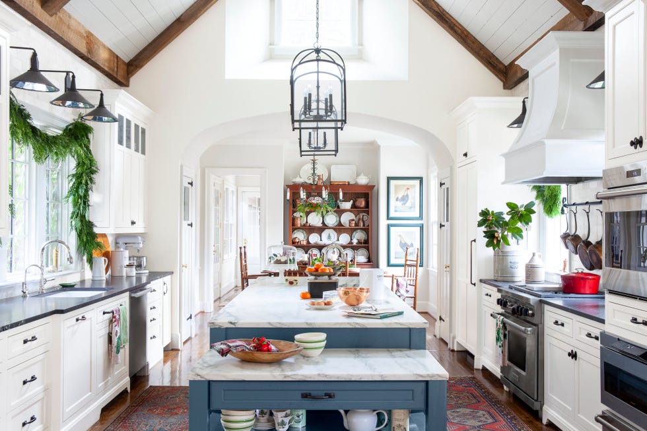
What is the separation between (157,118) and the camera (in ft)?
19.4

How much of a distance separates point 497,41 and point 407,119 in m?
1.28

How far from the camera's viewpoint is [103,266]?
4.78m

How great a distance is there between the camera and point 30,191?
13.6 feet

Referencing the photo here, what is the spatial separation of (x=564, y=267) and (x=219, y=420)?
3582 mm

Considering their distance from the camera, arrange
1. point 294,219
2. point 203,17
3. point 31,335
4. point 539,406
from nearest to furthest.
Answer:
point 31,335
point 539,406
point 203,17
point 294,219

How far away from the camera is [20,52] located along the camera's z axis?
12.3 ft

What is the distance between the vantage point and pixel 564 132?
3.71 metres

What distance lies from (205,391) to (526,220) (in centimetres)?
356

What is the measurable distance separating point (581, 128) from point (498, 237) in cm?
144

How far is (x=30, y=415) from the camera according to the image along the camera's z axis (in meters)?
2.92

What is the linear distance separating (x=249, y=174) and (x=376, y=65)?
3583 mm

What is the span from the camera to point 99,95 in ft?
16.1

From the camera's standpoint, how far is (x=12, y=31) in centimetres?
299

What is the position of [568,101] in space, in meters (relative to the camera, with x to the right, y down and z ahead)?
(1.85, -0.86, 3.81)

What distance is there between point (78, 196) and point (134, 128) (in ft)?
3.76

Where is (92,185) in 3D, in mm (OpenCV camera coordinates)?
(-2150, -276, 4695)

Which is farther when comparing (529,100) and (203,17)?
(203,17)

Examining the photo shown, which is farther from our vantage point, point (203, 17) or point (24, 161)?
point (203, 17)

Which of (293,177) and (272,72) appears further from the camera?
(293,177)

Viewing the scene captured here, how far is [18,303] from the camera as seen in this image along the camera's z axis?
3.36m

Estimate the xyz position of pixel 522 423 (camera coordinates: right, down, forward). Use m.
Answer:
(1.48, 1.55, 3.76)

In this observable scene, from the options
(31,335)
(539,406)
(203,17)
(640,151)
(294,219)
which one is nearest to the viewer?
(640,151)
